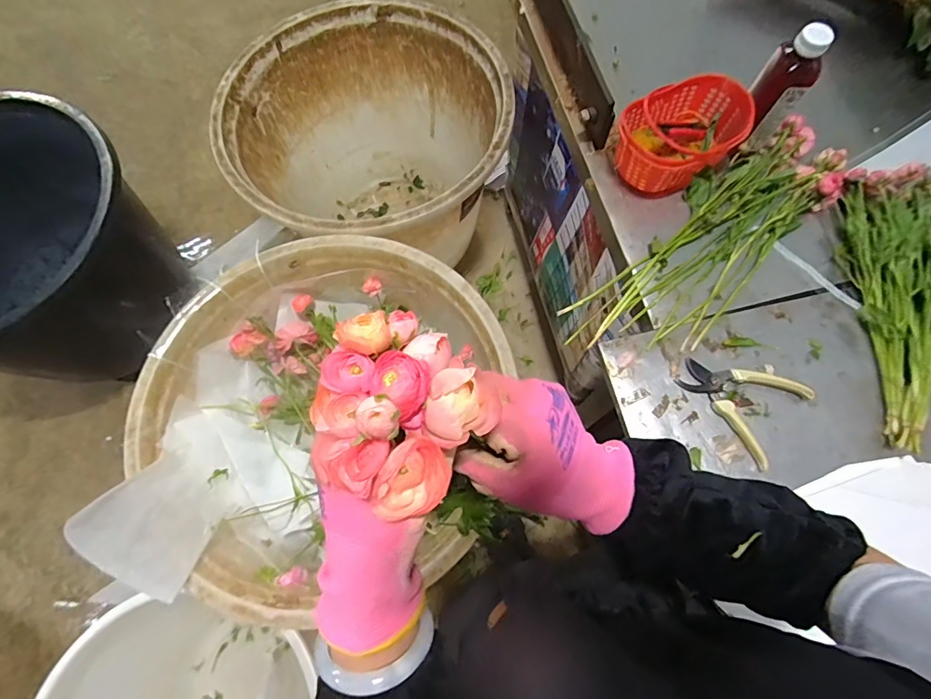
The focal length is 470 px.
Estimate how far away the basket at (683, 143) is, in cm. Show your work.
Edges: (619, 178), (743, 85)
Actual size parallel to the image plane: about 25.3 cm
Apparent size = sqrt((743 - 619)^2 + (178 - 85)^2) = 155 px
Depth = focal length * actual size / apparent size = 470 * 25.3 / 155 = 76.7 cm
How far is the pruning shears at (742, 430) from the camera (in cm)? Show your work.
Edges: (674, 380), (814, 397)
Actual size parallel to the image plane: about 19.5 cm
Apparent size = sqrt((814 - 674)^2 + (397 - 380)^2) = 141 px
Depth = focal length * actual size / apparent size = 470 * 19.5 / 141 = 65.0 cm
